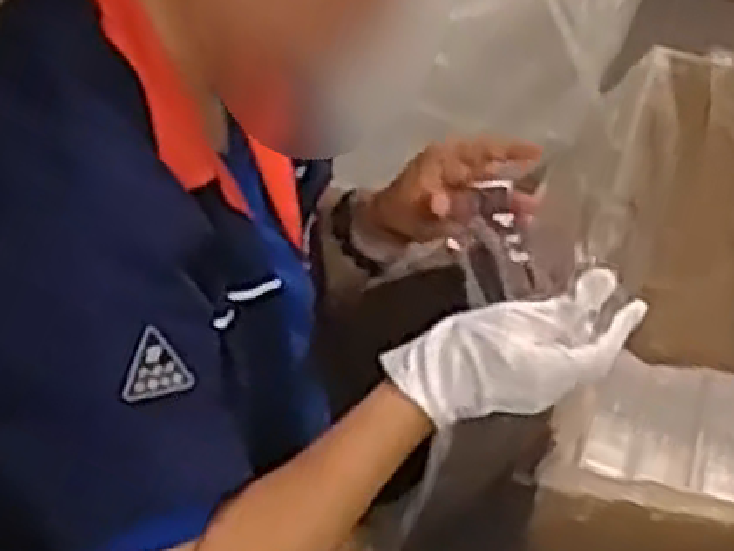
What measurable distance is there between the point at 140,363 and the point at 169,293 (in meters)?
0.04

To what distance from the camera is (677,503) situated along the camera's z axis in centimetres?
82.6

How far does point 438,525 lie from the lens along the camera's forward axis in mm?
1000

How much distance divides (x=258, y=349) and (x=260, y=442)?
7.5 cm

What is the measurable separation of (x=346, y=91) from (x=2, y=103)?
10.05 inches

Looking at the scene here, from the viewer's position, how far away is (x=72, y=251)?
74.1cm

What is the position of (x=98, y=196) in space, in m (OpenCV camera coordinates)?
(-0.151, -0.044, 0.757)

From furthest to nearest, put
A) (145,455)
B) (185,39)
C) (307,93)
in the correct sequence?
(307,93)
(185,39)
(145,455)

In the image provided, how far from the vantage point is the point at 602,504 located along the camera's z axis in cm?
81.1

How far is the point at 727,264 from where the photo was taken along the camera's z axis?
1.33 metres

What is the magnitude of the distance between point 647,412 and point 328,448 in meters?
0.69

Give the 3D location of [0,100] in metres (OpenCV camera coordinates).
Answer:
(-0.216, -0.103, 0.802)

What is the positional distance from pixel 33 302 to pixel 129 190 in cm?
8.4

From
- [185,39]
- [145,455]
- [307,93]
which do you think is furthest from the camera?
[307,93]

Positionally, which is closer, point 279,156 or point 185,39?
point 185,39

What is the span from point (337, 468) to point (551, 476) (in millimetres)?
145

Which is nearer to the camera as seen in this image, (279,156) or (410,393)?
(410,393)

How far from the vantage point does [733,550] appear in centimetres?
81.0

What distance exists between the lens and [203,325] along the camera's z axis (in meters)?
0.77

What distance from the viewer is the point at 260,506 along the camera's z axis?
0.77 metres

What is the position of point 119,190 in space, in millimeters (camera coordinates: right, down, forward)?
(-141, -48, 762)

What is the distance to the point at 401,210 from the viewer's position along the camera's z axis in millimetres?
898

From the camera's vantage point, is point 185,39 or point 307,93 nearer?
point 185,39
